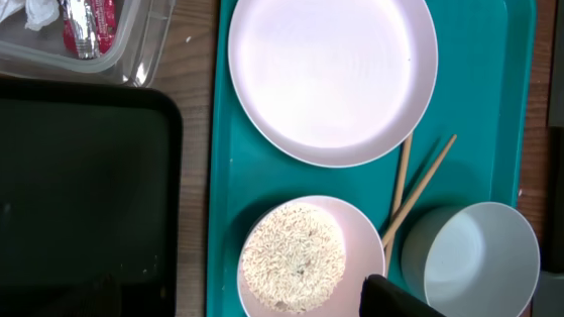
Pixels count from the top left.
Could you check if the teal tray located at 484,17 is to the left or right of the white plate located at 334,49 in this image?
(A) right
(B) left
A
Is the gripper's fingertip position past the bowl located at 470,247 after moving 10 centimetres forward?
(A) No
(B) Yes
A
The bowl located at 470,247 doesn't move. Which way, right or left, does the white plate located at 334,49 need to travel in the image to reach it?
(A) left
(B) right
B
